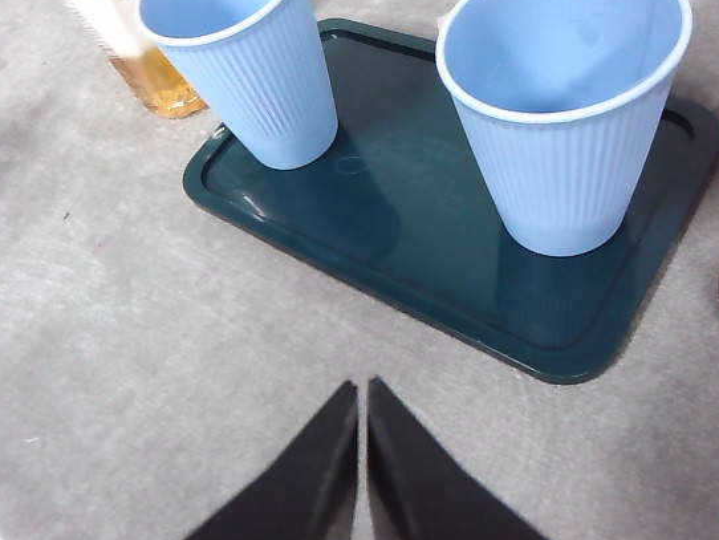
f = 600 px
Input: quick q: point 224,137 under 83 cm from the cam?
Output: yes
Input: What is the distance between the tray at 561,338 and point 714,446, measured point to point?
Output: The distance separating the tray at 561,338 and point 714,446 is roughly 7 cm.
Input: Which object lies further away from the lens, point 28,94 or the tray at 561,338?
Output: Looking at point 28,94 and the tray at 561,338, the one further back is point 28,94.
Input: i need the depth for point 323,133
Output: Looking through the camera, point 323,133 is about 34 cm away.
